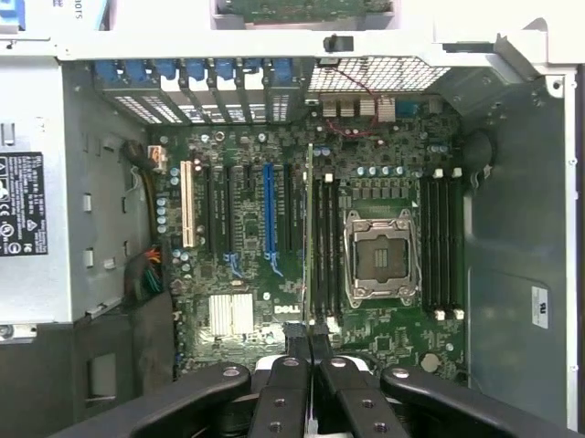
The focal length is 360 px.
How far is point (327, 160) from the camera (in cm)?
37.6
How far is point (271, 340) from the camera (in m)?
0.38
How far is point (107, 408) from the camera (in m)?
0.24
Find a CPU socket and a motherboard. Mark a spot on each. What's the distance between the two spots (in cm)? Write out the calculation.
CPU socket: pixel (382, 269), depth ~ 37.8 cm
Motherboard: pixel (269, 242), depth ~ 36.4 cm
Gap in the image plane ~ 12.2 cm
Depth gap = 37.8 - 36.4 = 1.4 cm
Distance = sqrt(gap in the image plane**2 + depth gap**2) = sqrt(12.2**2 + 1.4**2) = 12.3 cm
